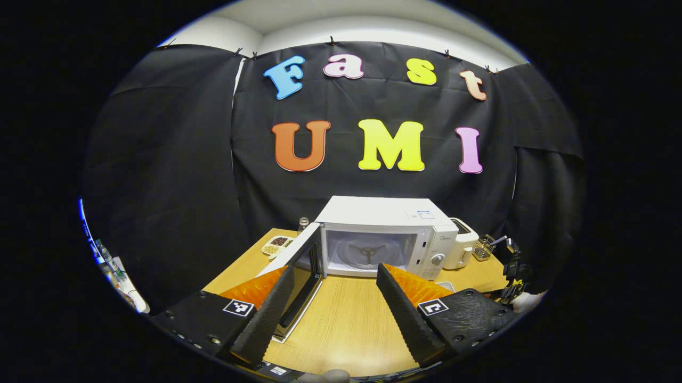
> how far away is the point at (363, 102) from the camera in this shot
Depth: 731 millimeters.
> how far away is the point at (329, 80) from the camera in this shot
Depth: 704 millimeters.
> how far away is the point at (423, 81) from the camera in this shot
Depth: 649 millimeters.
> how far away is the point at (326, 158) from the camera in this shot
Depth: 800 millimeters.
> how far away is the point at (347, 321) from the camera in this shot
Depth: 316 millimeters.
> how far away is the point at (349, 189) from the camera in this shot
Depth: 819 millimeters.
